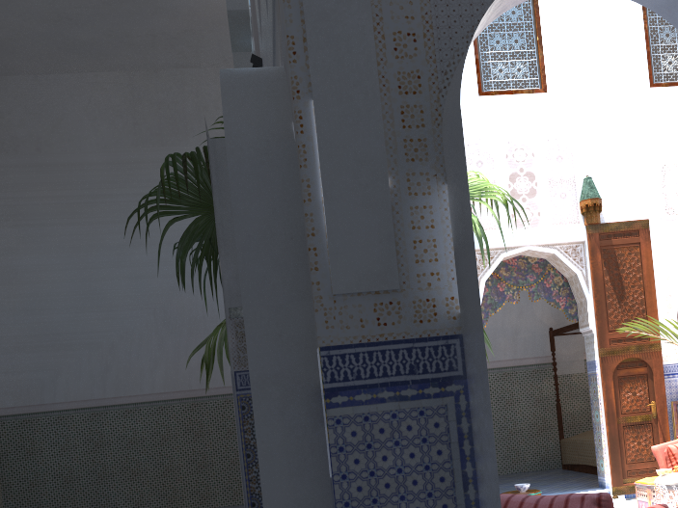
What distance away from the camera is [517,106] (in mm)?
7950

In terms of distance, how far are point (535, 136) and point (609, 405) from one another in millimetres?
2533

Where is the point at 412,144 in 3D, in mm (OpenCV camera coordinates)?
(156, -227, 1852)

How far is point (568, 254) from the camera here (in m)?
7.74

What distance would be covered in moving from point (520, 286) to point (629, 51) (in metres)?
2.37

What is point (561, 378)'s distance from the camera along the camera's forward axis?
406 inches

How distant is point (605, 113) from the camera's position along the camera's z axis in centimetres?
801

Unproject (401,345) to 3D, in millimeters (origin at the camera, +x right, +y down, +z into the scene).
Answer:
(131, 190, 1768)

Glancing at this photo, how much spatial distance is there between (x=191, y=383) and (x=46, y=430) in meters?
1.71

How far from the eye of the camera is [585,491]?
24.5ft

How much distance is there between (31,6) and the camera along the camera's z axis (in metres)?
9.00

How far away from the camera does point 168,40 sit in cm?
995

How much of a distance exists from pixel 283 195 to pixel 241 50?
4.96 meters

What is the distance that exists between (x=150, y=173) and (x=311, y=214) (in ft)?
29.2

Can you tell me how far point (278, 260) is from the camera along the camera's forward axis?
186 cm

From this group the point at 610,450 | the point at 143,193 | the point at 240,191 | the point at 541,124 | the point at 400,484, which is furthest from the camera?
the point at 143,193

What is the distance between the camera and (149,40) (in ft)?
32.4

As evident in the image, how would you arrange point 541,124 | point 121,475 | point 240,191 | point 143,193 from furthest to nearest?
point 143,193 → point 121,475 → point 541,124 → point 240,191

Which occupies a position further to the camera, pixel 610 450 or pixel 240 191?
pixel 610 450

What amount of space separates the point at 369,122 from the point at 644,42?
7.10 meters

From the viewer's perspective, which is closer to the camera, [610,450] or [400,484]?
[400,484]

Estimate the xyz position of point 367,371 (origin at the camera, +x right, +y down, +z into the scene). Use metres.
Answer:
(0.06, 0.24, 1.75)

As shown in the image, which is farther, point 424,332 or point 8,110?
point 8,110
